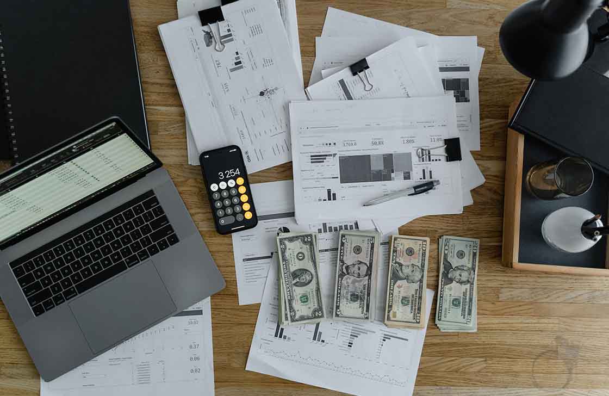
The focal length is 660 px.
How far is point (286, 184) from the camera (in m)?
1.134
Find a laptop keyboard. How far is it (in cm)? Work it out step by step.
Location: (93, 253)
Endpoints: (23, 290), (165, 216)
Apparent span = sqrt((165 - 23)^2 + (290 - 216)^2) = 160 px
Actual span ≈ 26.5 cm
Depth = focal length * actual span / apparent span = 660 * 26.5 / 160 = 109.3 cm
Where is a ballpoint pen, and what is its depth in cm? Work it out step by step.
Location: (405, 192)
Endpoints: (364, 204), (439, 182)
Apparent span = sqrt((439 - 364)^2 + (204 - 182)^2) = 78 px
Actual span ≈ 13.5 cm
Depth = focal length * actual span / apparent span = 660 * 13.5 / 78 = 114.2 cm
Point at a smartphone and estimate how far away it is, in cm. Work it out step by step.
Location: (228, 189)
Endpoints: (218, 148), (238, 231)
Apparent span = sqrt((238 - 218)^2 + (231 - 148)^2) = 85 px
Actual span ≈ 14.3 cm
Depth = focal length * actual span / apparent span = 660 * 14.3 / 85 = 111.0 cm
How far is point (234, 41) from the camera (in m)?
1.117
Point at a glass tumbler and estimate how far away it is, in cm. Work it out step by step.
Location: (560, 178)
Endpoints: (526, 184), (594, 172)
Apparent span = sqrt((594 - 526)^2 + (184 - 172)^2) = 69 px
Actual span ≈ 11.0 cm
Depth = focal length * actual span / apparent span = 660 * 11.0 / 69 = 105.2 cm
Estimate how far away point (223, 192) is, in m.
1.113
